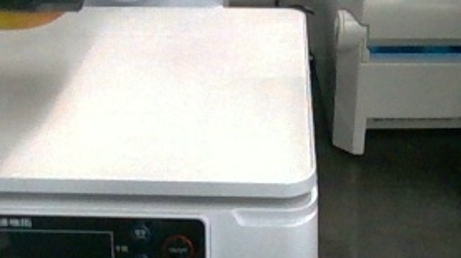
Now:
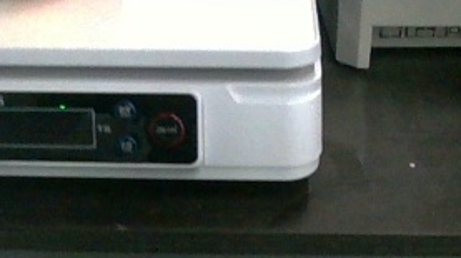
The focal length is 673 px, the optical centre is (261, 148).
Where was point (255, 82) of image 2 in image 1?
[257, 207]
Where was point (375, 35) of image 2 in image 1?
[369, 122]
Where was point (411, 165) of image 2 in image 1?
out of view
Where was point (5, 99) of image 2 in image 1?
[33, 221]
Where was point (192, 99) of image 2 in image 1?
[200, 222]
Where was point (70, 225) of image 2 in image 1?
out of view
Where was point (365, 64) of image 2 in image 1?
[359, 150]
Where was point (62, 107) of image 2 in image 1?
[84, 229]
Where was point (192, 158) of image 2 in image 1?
out of view
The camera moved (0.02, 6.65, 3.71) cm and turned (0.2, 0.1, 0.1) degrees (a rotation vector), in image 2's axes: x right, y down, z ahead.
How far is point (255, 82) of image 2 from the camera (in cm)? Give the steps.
In image 1: (257, 207)
Lens distortion: small
Corrected for the turn = (257, 207) rotated by (-0.2, -0.1, -0.1) degrees = (256, 209)
Shift in y = 209 - 82 = 127 px
Pixels from centre = 209 - 148 = 61 px
Depth = (focal length * move down - pixels from centre * move ahead) / shift = (673 * 6.65 - 61 * 3.71) / 127 = (4475.45 - 226.31) / 127 = 4249.14 / 127 = 33.5 cm
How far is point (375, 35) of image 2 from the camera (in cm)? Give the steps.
In image 1: (369, 122)
Lens distortion: small
Corrected for the turn = (369, 122) rotated by (-0.2, -0.1, -0.1) degrees = (368, 124)
Shift in y = 124 - 35 = 89 px
Pixels from centre = 124 - 148 = -24 px
Depth = (focal length * move down - pixels from centre * move ahead) / shift = (673 * 6.65 - (-24) * 3.71) / 89 = (4475.45 - (-89.04)) / 89 = 4564.49 / 89 = 51.3 cm
